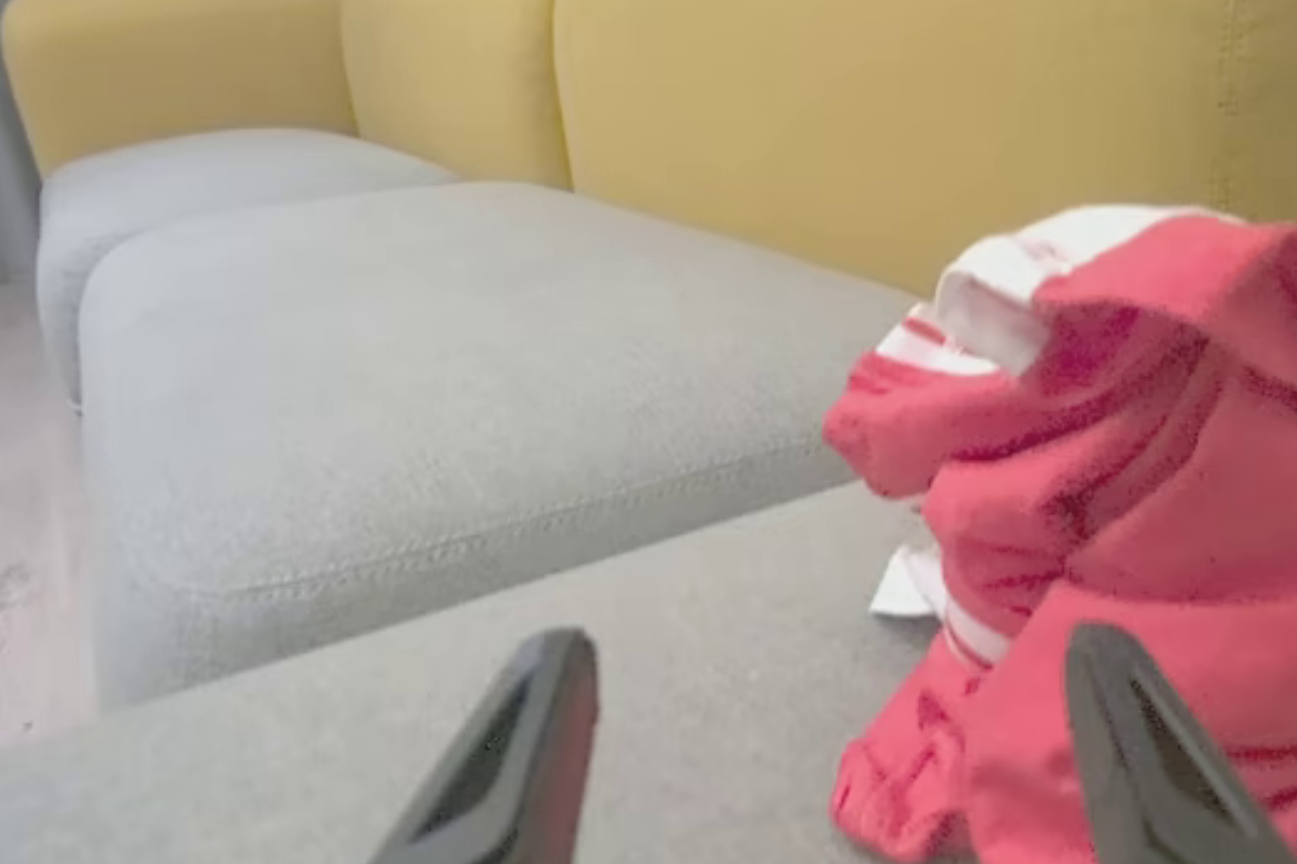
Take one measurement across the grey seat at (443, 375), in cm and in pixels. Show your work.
Real size ≈ 50.7 cm
Endpoints: (90, 483), (805, 265)
Size in pixels = √((805 − 90)² + (483 − 265)²) = 747 px
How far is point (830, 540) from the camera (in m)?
0.423
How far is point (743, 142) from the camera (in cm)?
115.1
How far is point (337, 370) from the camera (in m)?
0.719
